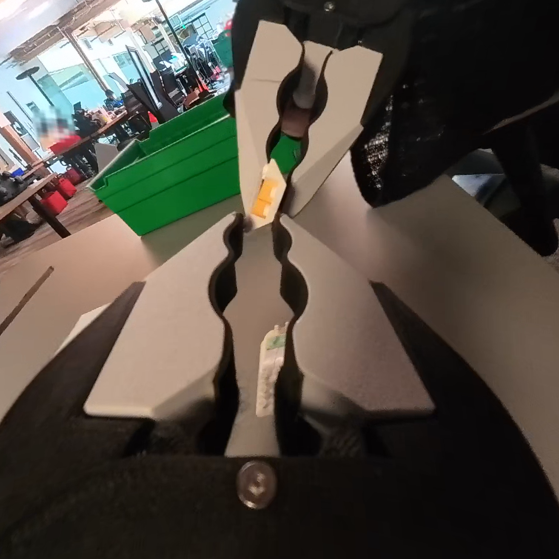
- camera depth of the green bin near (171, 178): 442 millimetres.
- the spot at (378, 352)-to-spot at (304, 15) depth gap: 85 millimetres.
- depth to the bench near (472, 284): 215 millimetres.
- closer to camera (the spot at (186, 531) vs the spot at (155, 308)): The spot at (186, 531).
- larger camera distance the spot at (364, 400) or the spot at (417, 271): The spot at (417, 271).
